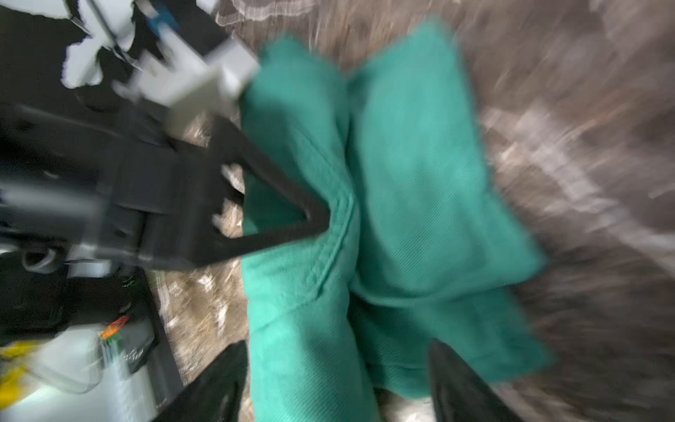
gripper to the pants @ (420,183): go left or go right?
right

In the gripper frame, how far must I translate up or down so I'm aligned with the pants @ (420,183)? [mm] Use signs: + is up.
+35

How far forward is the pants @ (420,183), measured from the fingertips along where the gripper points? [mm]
90

